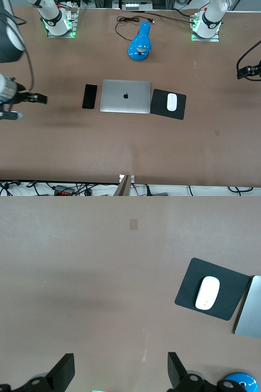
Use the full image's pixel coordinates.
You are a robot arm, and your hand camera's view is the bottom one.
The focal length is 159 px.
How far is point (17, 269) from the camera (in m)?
0.524
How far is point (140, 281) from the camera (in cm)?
52.2
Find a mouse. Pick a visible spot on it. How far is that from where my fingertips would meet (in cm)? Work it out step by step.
Where the fingertips would meet: pixel (121, 355), depth: about 16.4 cm
Mouse: pixel (207, 292), depth: about 49.9 cm
Ahead = object depth - fingertip depth = 49.9 - 16.4 = 33.5 cm
Right of the fingertips: about 25.0 cm
Down from the fingertips: about -7.2 cm
Distance = sqrt(ahead^2 + right^2 + down^2) = sqrt(33.5^2 + 25.0^2 + (-7.2)^2) = 42.4 cm
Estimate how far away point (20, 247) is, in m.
0.505
